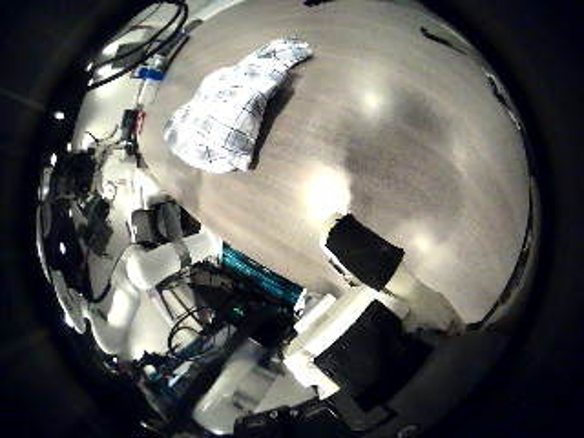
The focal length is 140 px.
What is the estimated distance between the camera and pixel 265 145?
238mm

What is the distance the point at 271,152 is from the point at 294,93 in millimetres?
119

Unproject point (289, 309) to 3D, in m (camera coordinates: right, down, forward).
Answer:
(0.008, 0.327, 0.422)

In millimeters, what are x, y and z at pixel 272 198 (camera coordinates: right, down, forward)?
(-26, -32, 254)

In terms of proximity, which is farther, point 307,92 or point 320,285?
point 320,285

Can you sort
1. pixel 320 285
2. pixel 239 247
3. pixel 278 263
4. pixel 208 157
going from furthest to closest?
pixel 239 247 > pixel 278 263 > pixel 320 285 > pixel 208 157

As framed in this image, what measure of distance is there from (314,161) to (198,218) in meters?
0.365

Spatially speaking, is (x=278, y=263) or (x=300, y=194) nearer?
(x=300, y=194)

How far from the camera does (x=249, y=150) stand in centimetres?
21.7

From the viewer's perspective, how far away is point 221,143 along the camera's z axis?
0.183m

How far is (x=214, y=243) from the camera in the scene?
0.473 metres

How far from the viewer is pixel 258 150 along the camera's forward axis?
9.72 inches

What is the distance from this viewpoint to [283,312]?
0.424 m

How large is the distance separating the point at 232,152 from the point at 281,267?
0.237 m

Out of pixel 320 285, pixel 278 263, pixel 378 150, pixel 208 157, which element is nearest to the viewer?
pixel 378 150

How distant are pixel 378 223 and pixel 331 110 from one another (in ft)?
0.638

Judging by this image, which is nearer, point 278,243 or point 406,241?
point 406,241

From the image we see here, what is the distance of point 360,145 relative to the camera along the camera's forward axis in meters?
0.177

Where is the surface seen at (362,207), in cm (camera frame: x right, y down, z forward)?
(11.5, -1.3, 19.5)

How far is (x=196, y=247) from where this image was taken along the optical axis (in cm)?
40.2

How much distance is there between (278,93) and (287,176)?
165 millimetres

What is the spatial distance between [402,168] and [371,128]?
75mm

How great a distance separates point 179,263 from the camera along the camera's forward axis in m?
0.338
